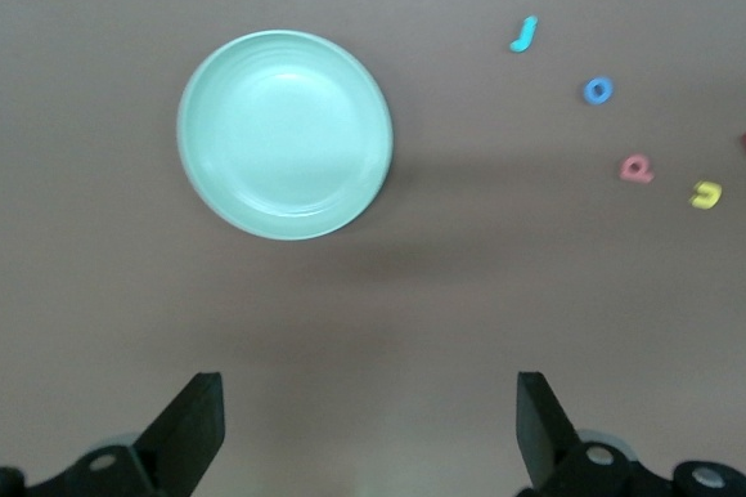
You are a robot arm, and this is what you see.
Question: How far away from the viewer does the pale mint-green round plate sit?
Answer: The camera is 485 mm from the pale mint-green round plate.

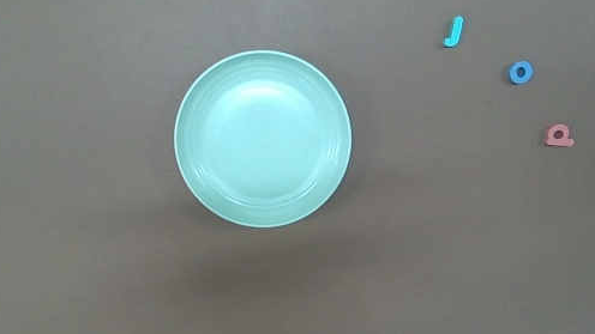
Question: How far away from the viewer does the pale mint-green round plate sit?
Answer: The camera is 533 mm from the pale mint-green round plate.

